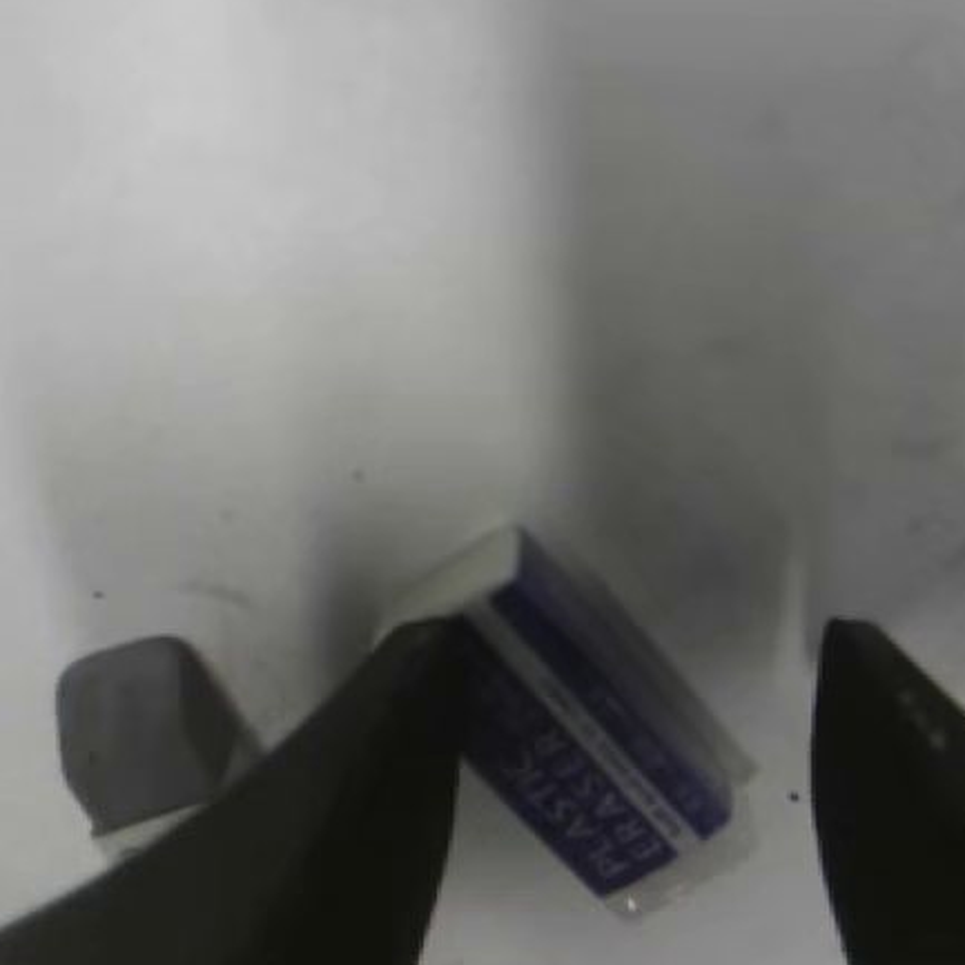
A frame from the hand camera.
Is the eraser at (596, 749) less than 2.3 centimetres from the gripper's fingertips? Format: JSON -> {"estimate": true}
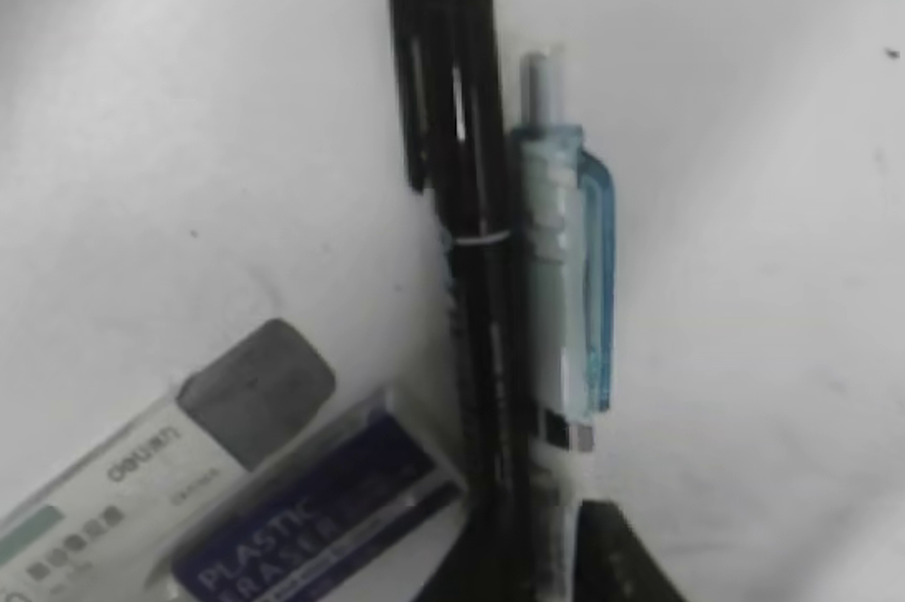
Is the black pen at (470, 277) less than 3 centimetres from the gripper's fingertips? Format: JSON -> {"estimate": false}
